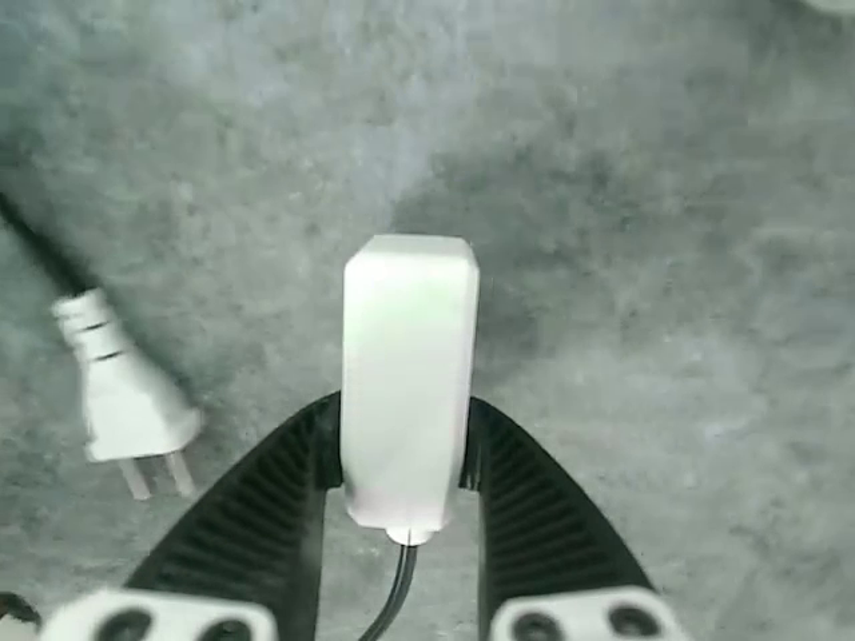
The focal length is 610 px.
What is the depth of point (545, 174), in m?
0.14
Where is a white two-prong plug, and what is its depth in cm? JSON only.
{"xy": [127, 402], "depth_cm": 14.9}
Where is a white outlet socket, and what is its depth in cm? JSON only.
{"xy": [408, 362], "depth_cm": 10.7}
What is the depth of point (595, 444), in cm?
16.4
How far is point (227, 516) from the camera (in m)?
0.09
